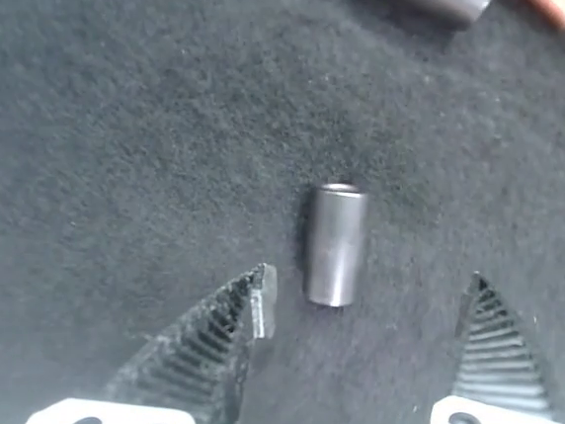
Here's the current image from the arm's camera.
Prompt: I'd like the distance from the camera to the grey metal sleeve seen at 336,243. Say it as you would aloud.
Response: fifteen centimetres

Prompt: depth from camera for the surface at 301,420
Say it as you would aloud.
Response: sixteen centimetres

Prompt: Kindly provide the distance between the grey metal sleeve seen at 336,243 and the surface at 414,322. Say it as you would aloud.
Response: four centimetres

